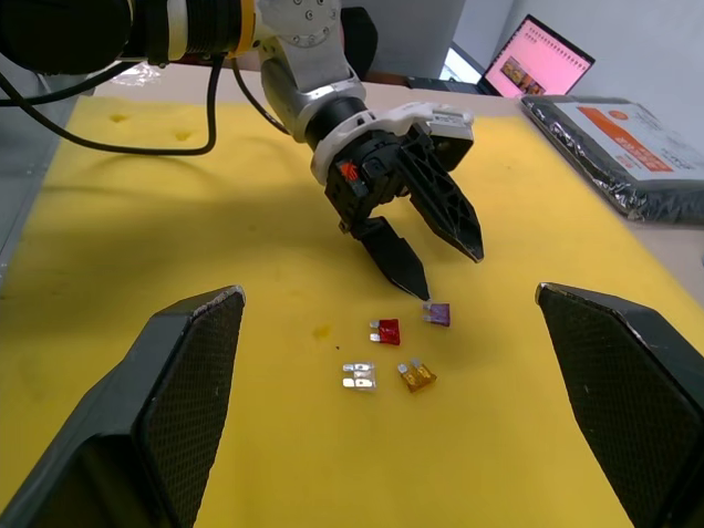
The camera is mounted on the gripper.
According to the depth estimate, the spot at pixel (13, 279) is 0.259 m from the camera.
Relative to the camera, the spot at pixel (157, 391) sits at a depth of 0.062 m.
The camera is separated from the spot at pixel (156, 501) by 0.062 m.
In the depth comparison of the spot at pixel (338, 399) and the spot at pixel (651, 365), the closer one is the spot at pixel (651, 365).
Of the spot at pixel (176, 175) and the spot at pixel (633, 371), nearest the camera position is the spot at pixel (633, 371).
